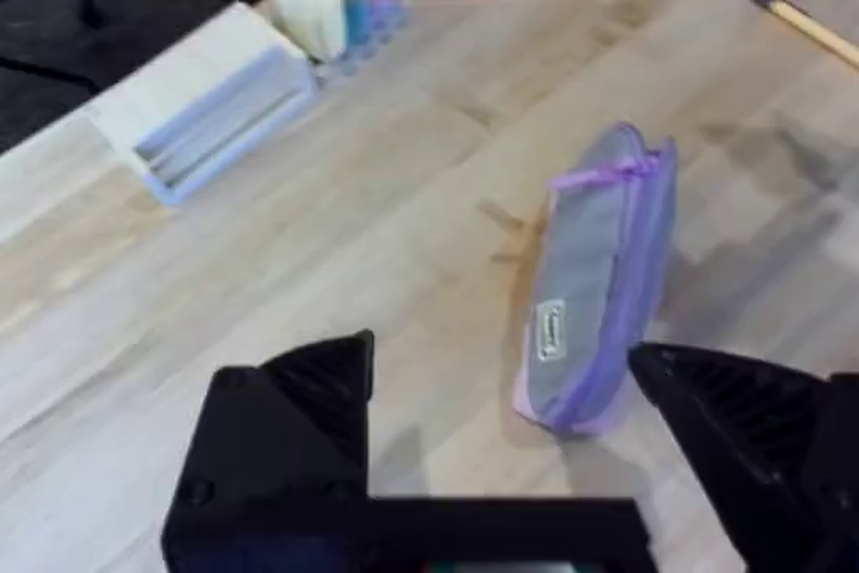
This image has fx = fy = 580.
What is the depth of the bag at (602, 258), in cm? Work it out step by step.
Actual span ≈ 21.3 cm
Edge pixels: (570, 432), (628, 125)
Apparent span = √((628 − 570)² + (432 − 125)²) = 312 px
Distance = focal length × actual span ÷ apparent span = 580 × 21.3 ÷ 312 = 39.6 cm
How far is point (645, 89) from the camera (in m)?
0.500
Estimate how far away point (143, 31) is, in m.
1.788
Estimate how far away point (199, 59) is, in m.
0.510
